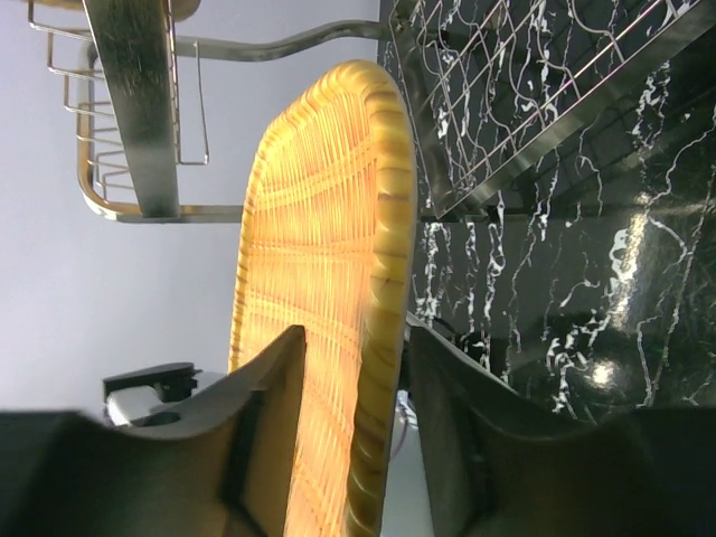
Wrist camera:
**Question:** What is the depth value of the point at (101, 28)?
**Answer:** 19.0 cm

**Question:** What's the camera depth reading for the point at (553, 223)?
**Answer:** 42.6 cm

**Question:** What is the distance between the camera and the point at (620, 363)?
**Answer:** 36.7 cm

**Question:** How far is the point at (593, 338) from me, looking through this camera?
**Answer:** 39.1 cm

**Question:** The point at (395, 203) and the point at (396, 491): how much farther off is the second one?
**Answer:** 67.7 cm

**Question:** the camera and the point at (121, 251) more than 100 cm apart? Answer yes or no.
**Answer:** no

